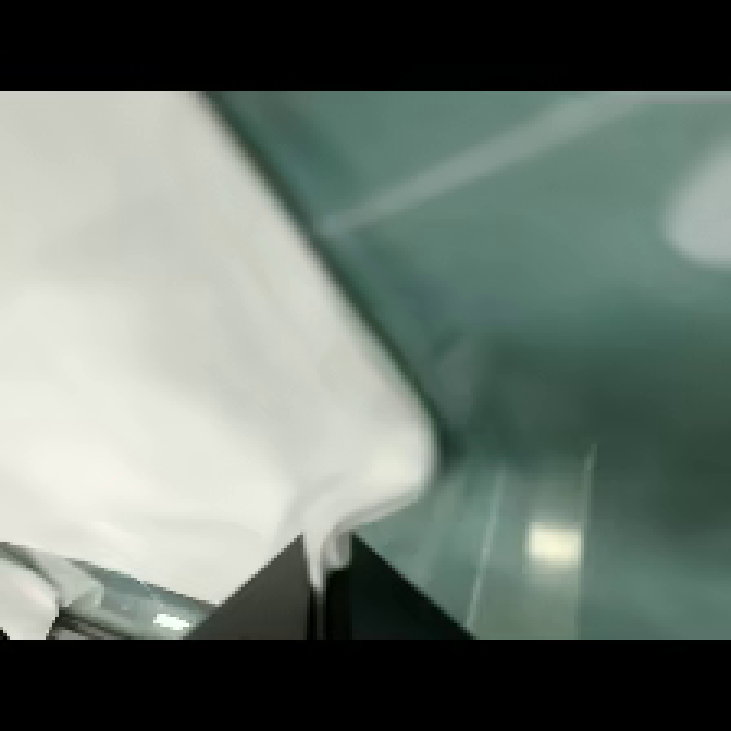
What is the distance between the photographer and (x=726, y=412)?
0.118 m

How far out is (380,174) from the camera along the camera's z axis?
0.121 meters

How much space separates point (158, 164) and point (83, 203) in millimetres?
28

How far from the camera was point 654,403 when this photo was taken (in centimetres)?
12.4

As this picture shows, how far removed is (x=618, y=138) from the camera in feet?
0.320

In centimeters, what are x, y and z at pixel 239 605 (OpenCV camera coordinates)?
(-1.5, 3.8, 14.4)

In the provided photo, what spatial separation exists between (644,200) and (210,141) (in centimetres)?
7.4

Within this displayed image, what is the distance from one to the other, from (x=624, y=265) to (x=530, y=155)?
21 millimetres

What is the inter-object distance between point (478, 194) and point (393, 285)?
1.07 inches

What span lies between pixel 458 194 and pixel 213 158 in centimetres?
4.8

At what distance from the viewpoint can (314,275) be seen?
0.474 feet

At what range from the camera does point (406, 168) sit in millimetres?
117

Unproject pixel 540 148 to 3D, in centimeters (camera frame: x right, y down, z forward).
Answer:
(3.1, -3.6, 10.4)

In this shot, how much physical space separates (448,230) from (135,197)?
0.070 m

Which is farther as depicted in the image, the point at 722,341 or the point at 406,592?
the point at 406,592

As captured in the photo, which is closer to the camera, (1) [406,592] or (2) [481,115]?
(2) [481,115]

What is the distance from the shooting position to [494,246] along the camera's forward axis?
11.9cm

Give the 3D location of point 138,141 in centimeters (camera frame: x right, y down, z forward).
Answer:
(-3.4, -5.1, 14.4)

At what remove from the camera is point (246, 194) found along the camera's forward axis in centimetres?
13.9

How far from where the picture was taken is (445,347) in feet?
0.462

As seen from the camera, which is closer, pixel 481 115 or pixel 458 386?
pixel 481 115
